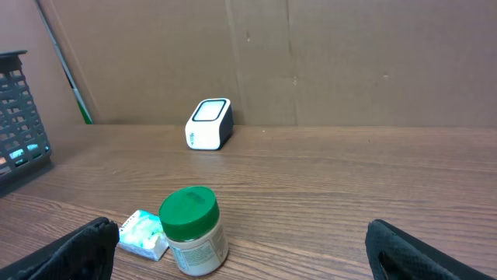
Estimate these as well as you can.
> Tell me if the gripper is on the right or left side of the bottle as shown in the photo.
right
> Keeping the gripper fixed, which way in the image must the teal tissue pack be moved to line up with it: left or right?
right
